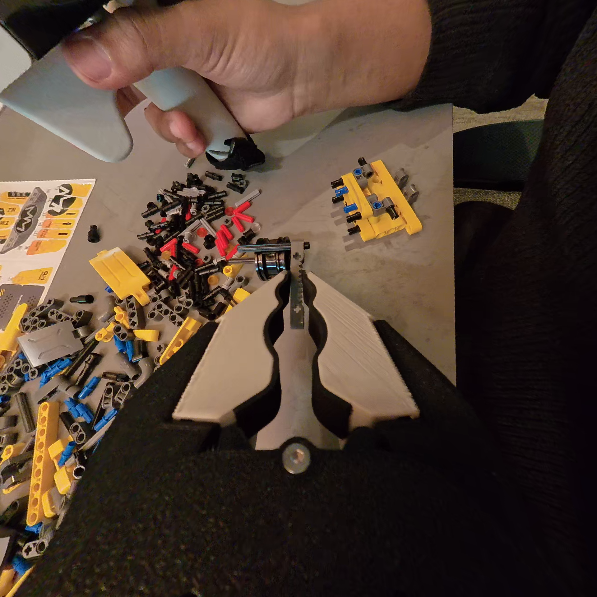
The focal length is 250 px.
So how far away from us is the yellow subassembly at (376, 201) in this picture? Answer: About 169 millimeters from the camera.
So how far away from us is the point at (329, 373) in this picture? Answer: About 75 millimeters from the camera.
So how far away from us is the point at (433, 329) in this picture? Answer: About 160 millimeters from the camera.
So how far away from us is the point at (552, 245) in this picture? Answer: About 140 millimeters from the camera.
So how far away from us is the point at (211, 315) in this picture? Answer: About 181 millimeters from the camera.
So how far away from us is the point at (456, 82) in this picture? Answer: About 194 millimeters from the camera.
